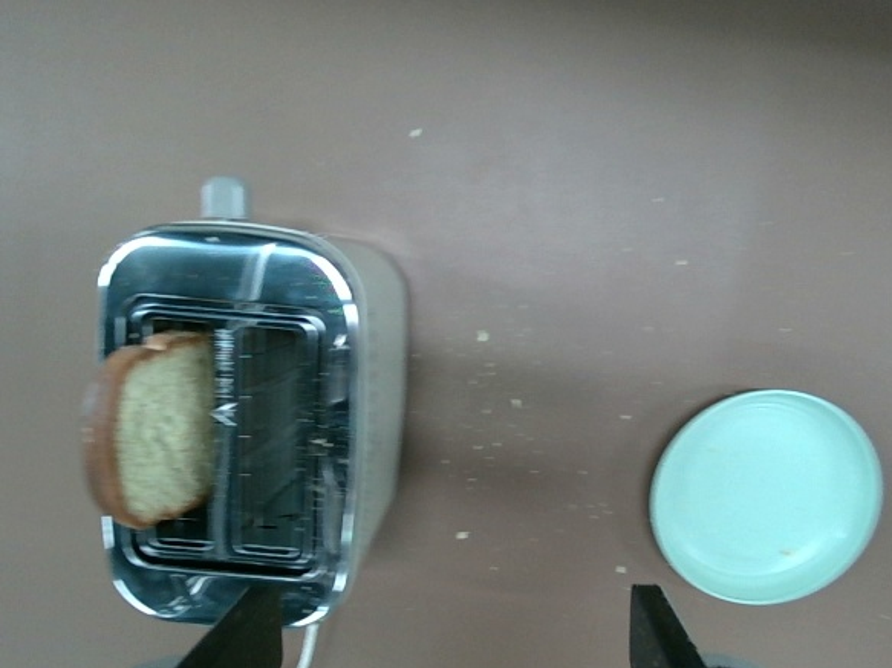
From the wrist camera's view, which side of the toaster faces away from the gripper: right or left? -> left
Facing the lens head-on, would the toaster be off to your left or right? -> right
